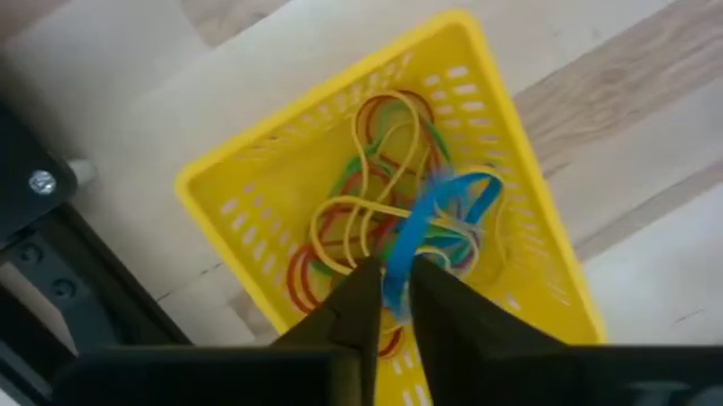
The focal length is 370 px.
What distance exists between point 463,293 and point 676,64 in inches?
7.66

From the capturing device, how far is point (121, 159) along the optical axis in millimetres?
170

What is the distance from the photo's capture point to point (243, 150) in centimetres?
12.3

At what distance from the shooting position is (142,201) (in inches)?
6.92

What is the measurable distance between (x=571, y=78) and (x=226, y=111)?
16.8 centimetres

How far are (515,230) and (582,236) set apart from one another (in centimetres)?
6.7

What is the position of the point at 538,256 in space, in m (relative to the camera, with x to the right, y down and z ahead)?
(0.076, 0.022, 0.160)

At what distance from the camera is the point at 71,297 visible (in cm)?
15.9

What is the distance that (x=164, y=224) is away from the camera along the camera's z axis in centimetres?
18.0

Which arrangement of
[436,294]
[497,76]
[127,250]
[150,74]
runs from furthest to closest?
[127,250]
[150,74]
[497,76]
[436,294]

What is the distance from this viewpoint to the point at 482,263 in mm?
189

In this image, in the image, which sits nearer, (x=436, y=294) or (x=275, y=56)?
(x=436, y=294)

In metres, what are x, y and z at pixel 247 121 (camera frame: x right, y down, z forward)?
(-0.054, -0.040, 0.171)

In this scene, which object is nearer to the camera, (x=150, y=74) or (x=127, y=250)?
(x=150, y=74)

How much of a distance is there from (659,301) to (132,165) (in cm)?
30.5

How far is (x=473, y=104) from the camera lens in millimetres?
137

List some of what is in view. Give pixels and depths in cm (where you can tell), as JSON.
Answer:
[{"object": "blue band", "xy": [435, 214]}, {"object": "yellow basket", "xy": [215, 191], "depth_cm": 13.4}]

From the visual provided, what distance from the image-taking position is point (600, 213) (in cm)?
20.2
